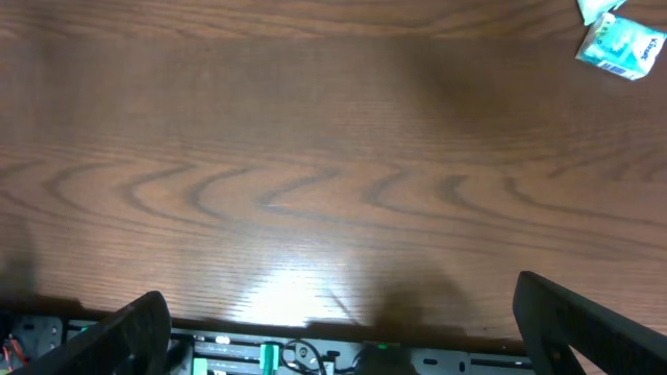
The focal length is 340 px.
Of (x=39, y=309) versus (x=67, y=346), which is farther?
(x=39, y=309)

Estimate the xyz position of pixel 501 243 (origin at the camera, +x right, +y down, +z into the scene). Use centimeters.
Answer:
(20.9, 7.0, 41.1)

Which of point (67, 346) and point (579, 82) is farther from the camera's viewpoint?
point (579, 82)

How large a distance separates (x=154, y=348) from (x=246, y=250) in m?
0.359

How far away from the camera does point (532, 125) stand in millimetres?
419

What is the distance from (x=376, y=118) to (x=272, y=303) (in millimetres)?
272

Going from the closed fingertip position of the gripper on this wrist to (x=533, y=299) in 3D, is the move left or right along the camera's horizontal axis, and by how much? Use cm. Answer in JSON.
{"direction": "right", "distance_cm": 5.2}

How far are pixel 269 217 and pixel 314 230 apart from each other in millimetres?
61

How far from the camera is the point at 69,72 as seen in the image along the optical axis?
0.482 m

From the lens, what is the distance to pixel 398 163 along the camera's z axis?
430 millimetres

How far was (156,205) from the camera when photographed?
0.454 metres

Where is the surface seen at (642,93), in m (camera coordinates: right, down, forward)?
(0.382, -0.114, 0.410)

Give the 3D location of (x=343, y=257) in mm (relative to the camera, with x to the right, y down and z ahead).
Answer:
(16, 91, 427)

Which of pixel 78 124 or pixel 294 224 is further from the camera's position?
pixel 78 124

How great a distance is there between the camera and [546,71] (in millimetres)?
422

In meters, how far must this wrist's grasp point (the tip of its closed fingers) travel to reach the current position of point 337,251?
0.337

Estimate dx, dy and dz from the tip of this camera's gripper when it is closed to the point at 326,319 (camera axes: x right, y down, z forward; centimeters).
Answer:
(-0.4, 13.2, 32.8)

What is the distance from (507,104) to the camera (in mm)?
423

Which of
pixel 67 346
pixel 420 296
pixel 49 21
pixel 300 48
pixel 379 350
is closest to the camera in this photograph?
pixel 67 346

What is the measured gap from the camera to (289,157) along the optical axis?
44.3cm

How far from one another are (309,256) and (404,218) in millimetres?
130

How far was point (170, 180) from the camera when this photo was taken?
455 mm

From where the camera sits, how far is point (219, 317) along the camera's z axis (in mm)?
435

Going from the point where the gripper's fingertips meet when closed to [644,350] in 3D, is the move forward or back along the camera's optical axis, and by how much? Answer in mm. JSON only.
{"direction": "back", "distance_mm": 36}

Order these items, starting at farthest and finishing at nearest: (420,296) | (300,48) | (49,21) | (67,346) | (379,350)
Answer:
1. (49,21)
2. (300,48)
3. (420,296)
4. (379,350)
5. (67,346)

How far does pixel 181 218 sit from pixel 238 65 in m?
0.220

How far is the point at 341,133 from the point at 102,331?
15.24 inches
